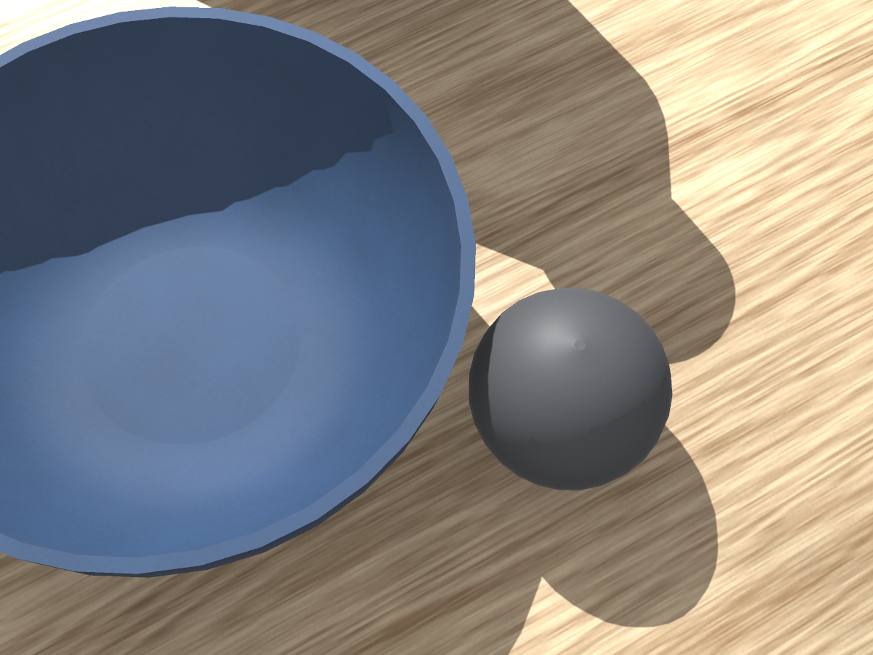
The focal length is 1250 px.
Operator: Compute the norm of the vector from the bowl at [212, 287] to the spot at [446, 138]. (Unit: cm)
Robot: Roughly 7.1 cm.
Operator: Tell me the distance from the viewpoint to the bowl at [212, 287]. (Unit: cm)
Robot: Roughly 29.5 cm.
Operator: How far apart, point to point, are the ball at [569, 388] and the spot at [126, 620] (cm)?
Robot: Roughly 10.7 cm.
